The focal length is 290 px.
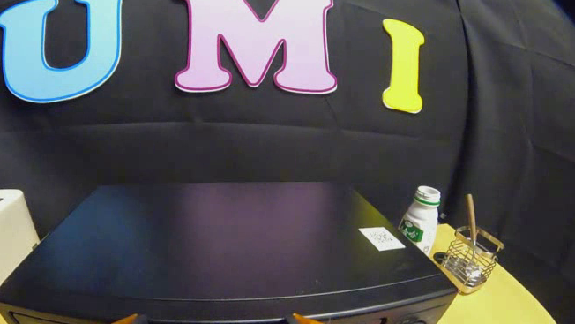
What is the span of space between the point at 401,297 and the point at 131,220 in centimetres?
21.2

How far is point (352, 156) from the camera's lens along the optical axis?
736 mm

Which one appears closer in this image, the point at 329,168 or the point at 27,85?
the point at 27,85

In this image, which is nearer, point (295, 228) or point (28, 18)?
point (295, 228)

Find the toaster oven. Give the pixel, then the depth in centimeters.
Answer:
(224, 261), 16.9 centimeters

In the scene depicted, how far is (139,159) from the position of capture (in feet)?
1.805

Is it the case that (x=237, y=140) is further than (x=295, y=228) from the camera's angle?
Yes

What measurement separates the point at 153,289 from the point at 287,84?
1.887ft

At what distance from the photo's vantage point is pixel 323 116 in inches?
26.73

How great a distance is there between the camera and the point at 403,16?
70.2 cm

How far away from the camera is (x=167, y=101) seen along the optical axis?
546 millimetres

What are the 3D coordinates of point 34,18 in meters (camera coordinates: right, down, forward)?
(-0.501, -0.406, 0.371)

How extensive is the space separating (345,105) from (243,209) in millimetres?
524

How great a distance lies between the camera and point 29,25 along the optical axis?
1.214 ft

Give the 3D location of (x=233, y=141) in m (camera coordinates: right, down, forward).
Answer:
(-0.115, -0.051, 0.617)

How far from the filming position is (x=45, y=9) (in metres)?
0.377

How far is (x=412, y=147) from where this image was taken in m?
0.810

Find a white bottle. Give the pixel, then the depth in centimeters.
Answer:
[421, 220], 38.1 centimeters

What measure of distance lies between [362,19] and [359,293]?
74.2cm
